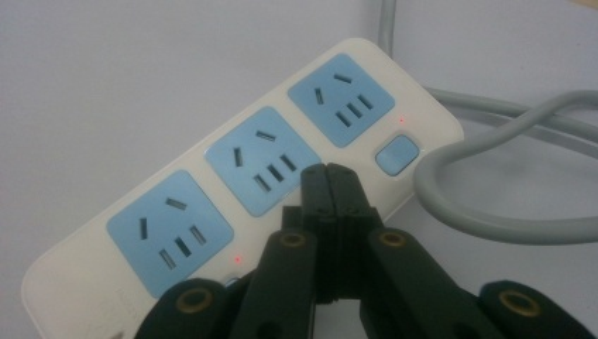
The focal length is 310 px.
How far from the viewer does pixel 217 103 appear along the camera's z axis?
0.157m

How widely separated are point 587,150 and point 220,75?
0.194m

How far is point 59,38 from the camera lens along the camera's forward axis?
0.165 metres

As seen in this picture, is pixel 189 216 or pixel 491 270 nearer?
pixel 189 216

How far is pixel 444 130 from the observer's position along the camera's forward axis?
12.5 centimetres

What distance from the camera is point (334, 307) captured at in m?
0.129

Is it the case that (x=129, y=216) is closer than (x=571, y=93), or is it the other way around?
(x=129, y=216)

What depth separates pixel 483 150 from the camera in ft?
0.393

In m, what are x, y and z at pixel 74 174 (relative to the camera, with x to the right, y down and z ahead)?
(-0.105, 0.002, 0.143)

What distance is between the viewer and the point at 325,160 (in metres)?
0.118

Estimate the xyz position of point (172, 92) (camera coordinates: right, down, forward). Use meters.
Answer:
(-0.065, -0.040, 0.158)

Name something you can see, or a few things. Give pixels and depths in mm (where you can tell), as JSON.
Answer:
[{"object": "power strip", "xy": [232, 184], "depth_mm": 113}, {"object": "cable", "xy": [494, 140]}, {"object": "blue button", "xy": [397, 154], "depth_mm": 120}]

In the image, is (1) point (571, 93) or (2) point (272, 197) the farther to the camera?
(1) point (571, 93)

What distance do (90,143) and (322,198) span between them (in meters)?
0.127

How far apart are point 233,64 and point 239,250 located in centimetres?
10.4

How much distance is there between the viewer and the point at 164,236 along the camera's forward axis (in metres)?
0.106

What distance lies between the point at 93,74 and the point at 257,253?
0.133 m

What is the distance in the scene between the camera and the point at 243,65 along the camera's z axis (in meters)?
0.165
